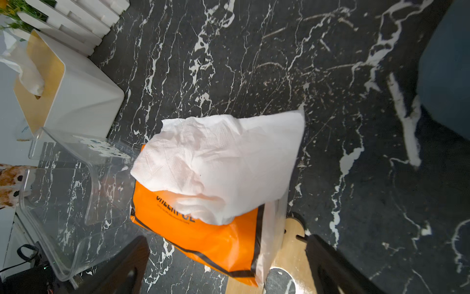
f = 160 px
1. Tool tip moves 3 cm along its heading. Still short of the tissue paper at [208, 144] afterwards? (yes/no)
Yes.
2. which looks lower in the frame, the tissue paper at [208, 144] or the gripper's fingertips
The gripper's fingertips.
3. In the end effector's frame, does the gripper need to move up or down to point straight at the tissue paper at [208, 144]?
Up.
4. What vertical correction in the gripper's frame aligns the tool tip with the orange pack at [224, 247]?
Down 3.1 cm.
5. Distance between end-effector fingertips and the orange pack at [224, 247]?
3.6 cm.
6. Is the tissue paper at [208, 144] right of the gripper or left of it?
Left.
